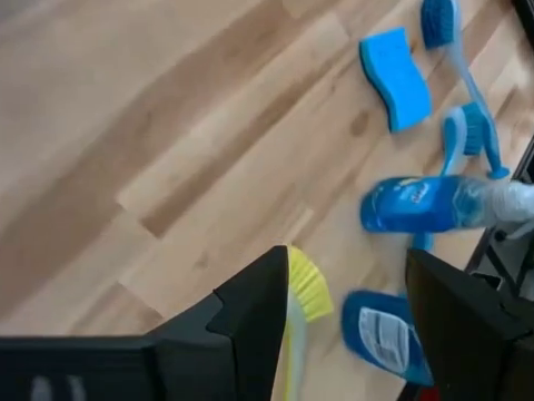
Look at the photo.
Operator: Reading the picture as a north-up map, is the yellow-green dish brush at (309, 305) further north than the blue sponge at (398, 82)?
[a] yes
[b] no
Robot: [b]
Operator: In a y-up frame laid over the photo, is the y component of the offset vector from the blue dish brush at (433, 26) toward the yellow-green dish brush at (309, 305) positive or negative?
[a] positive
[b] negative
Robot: [b]
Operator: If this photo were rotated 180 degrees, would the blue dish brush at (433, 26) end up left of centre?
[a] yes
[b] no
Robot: [a]
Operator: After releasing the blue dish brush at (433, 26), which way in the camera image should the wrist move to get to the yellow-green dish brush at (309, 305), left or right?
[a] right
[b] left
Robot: [b]
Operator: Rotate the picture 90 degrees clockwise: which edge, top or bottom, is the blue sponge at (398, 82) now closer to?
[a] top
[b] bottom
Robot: [b]
